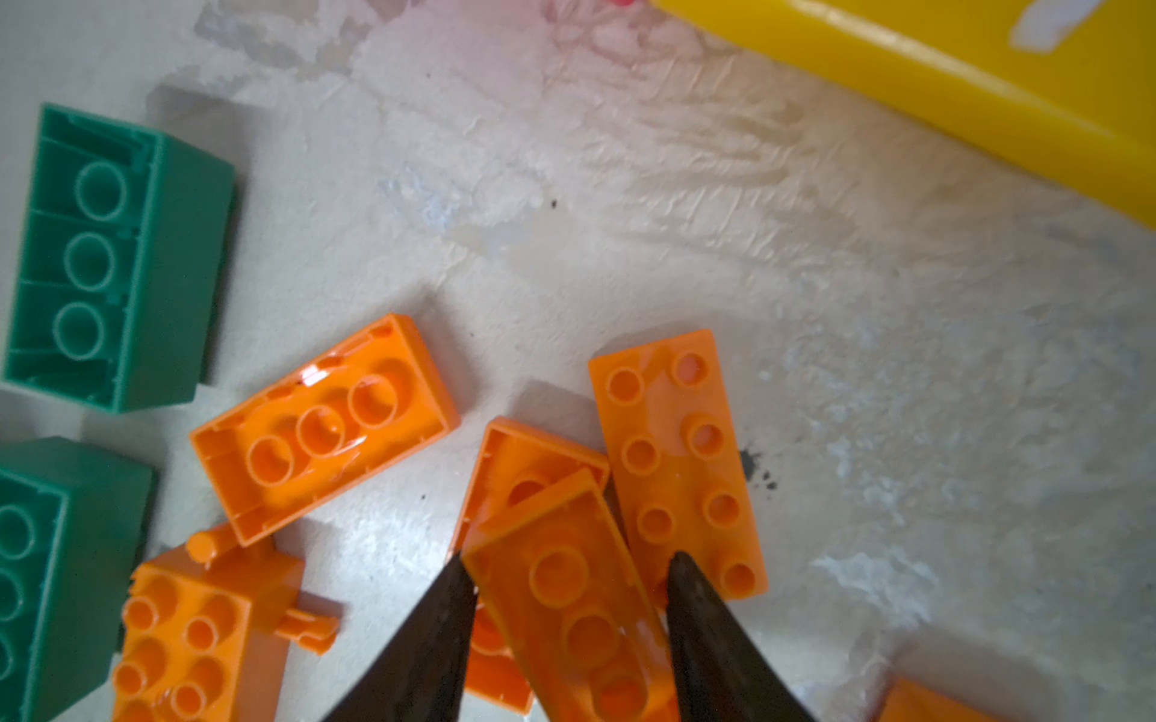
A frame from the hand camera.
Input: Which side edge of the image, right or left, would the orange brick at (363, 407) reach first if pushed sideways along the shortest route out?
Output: left
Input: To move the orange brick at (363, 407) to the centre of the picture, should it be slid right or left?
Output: right
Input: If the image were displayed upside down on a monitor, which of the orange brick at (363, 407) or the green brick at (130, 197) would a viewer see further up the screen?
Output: the orange brick
